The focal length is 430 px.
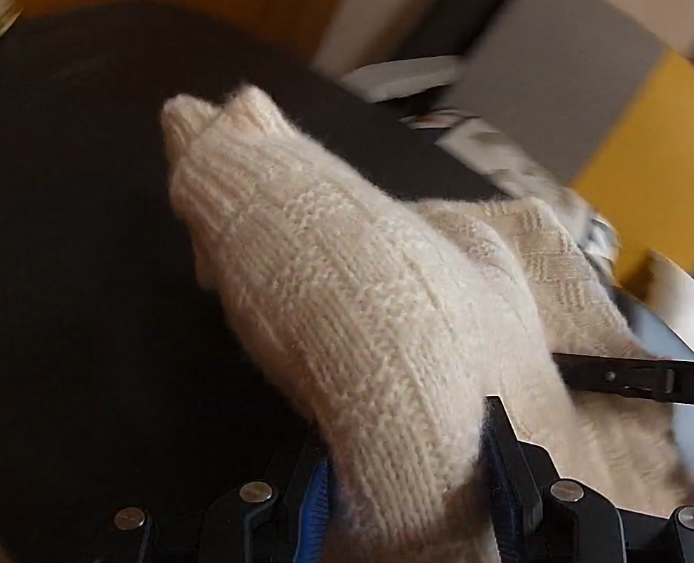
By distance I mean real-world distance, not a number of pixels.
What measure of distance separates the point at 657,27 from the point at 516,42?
46.4cm

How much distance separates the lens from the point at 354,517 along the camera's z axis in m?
0.090

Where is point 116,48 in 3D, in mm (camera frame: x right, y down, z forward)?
(-297, -285, 422)

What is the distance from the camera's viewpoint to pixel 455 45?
100.0 centimetres

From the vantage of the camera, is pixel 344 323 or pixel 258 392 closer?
pixel 344 323

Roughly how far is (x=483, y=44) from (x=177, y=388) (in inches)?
41.14

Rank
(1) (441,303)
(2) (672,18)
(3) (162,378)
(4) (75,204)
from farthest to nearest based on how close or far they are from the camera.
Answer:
(2) (672,18) > (4) (75,204) > (3) (162,378) > (1) (441,303)

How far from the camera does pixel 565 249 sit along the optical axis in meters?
0.246

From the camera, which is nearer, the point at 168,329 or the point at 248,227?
the point at 248,227

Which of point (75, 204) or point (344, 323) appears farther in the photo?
point (75, 204)

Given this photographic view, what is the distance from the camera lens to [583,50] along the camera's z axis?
810mm

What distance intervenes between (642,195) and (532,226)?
84.5 cm

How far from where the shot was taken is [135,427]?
0.182 meters

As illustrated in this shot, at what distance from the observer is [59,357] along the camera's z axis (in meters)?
0.187

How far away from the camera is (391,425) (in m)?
0.095

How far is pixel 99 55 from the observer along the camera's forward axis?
0.397 meters

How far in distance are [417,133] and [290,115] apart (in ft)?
0.587

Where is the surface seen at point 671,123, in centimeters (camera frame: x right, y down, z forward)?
(74.9, -38.9, 75.7)

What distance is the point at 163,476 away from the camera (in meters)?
0.172

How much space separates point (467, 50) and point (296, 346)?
44.69 inches

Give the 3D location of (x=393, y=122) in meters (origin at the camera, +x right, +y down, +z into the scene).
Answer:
(0.055, -0.204, 0.525)

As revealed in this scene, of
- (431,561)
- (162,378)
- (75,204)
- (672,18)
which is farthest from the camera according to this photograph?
(672,18)

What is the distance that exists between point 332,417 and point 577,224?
792 millimetres
